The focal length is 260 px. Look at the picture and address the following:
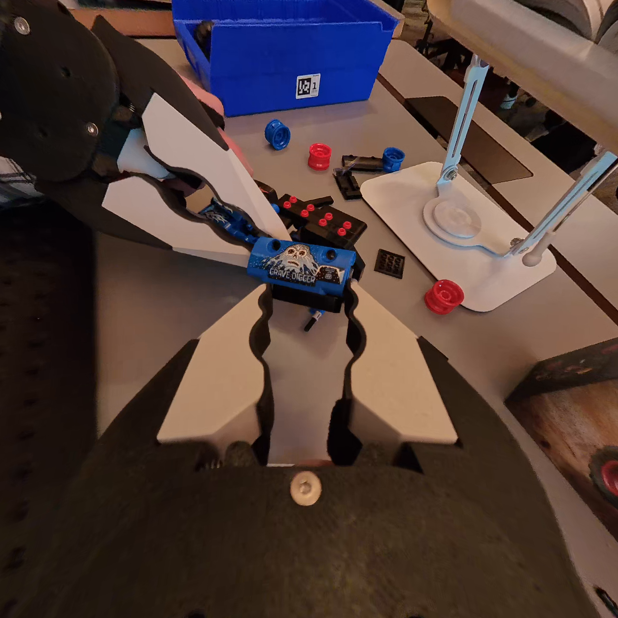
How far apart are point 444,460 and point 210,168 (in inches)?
6.25

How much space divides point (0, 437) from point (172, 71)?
0.779 feet

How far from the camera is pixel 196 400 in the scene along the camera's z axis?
7.0 cm

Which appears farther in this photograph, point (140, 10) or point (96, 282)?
point (140, 10)

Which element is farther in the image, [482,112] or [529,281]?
[482,112]

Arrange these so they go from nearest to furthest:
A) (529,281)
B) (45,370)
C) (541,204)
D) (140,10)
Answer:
(45,370), (529,281), (541,204), (140,10)

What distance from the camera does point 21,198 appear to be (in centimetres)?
24.1

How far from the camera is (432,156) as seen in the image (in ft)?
1.34

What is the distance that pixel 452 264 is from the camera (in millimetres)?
299

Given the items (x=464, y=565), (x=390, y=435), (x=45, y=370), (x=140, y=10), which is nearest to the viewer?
(x=464, y=565)

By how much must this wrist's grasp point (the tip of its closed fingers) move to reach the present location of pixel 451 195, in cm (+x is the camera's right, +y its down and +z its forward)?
(19.4, -14.0, 20.1)

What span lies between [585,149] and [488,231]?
191.8 centimetres

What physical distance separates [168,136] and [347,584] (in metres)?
0.18

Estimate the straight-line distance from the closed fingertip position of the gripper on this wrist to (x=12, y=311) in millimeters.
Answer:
238

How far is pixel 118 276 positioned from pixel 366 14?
0.56 meters

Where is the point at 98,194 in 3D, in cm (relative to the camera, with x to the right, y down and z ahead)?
(-11.3, -6.1, 13.9)

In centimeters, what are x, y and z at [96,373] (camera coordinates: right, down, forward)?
(-16.9, 5.1, 20.6)

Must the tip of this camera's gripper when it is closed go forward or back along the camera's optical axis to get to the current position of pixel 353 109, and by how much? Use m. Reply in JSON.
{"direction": "forward", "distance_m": 0.301}

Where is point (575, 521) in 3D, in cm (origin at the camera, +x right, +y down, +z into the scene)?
(19.8, 15.8, 19.3)

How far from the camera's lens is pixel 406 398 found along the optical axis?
71 mm

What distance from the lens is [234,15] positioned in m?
0.44

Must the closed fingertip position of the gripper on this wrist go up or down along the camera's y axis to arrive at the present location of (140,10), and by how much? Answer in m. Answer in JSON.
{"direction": "up", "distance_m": 0.531}

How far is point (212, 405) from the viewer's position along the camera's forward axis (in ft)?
0.23

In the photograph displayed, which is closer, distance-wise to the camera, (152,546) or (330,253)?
(152,546)

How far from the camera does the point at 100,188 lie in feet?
0.45

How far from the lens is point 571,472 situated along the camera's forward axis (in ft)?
0.65

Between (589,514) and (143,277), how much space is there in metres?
0.42
